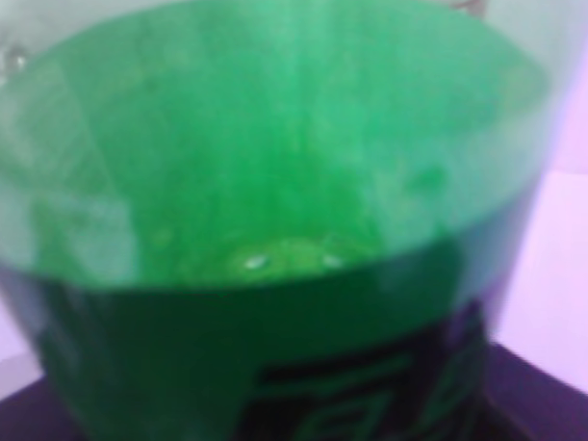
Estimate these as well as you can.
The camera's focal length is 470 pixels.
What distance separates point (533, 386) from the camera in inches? 2.8 inches
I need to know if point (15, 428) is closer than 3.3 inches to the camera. yes
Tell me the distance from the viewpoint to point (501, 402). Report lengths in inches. 2.6 inches
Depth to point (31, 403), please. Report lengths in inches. 2.7 inches
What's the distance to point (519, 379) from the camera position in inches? 2.9 inches
